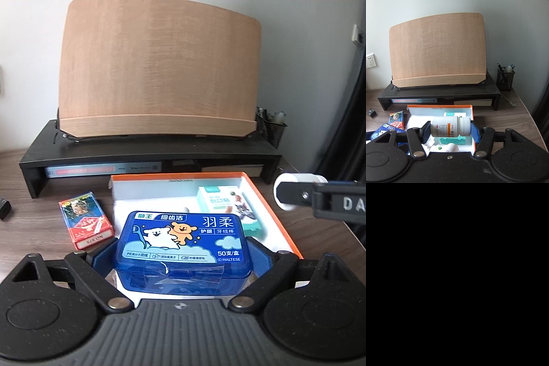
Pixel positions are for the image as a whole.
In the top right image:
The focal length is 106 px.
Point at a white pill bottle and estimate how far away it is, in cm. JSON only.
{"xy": [449, 126], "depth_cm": 12.5}
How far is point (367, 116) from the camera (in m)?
0.395
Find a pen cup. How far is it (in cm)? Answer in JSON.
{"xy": [504, 79], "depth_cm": 44.3}
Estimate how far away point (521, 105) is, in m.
0.372
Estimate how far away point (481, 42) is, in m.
0.331
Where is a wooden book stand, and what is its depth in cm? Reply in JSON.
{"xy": [438, 50], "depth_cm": 35.8}
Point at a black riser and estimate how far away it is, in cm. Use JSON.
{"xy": [439, 91], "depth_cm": 36.8}
